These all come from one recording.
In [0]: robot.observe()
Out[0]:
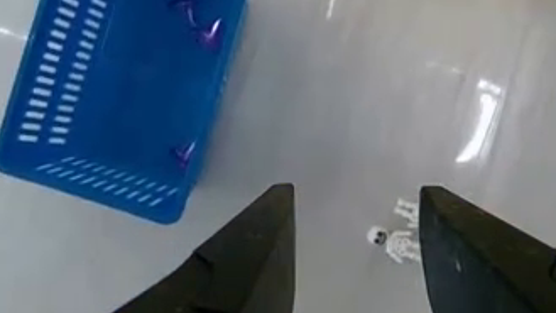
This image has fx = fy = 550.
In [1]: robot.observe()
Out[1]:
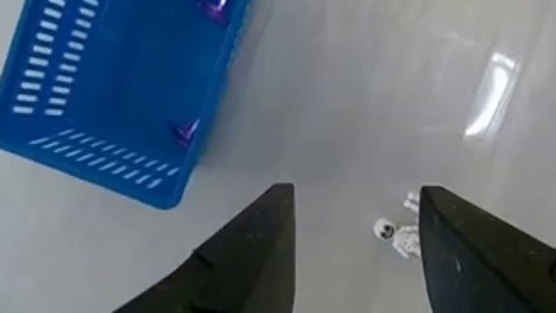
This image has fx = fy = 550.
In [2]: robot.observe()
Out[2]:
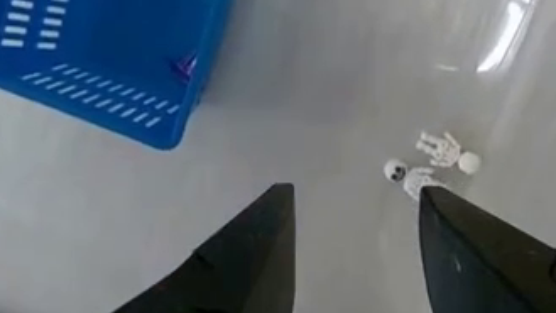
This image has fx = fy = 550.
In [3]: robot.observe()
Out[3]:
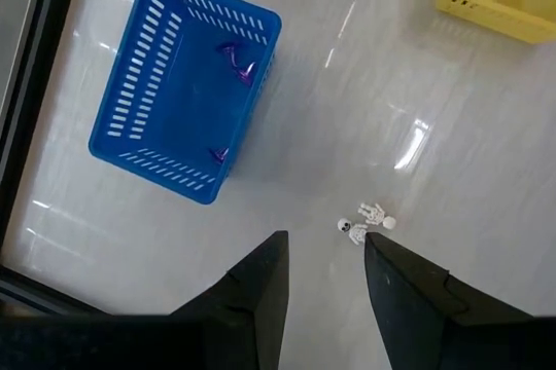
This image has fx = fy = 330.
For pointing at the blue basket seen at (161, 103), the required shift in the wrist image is up.
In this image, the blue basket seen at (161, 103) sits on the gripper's left.
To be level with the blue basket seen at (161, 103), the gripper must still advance 220 millimeters.
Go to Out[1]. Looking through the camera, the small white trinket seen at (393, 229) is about 313 millimeters away.
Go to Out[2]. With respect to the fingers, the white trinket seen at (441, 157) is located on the right.
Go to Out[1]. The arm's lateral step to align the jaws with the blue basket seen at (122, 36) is 126 millimeters to the left.
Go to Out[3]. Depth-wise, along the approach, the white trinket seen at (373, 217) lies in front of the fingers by 176 millimeters.
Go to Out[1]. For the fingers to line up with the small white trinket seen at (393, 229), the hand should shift 37 millimeters to the right.
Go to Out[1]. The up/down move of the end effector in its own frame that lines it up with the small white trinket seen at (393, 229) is 114 millimeters down.
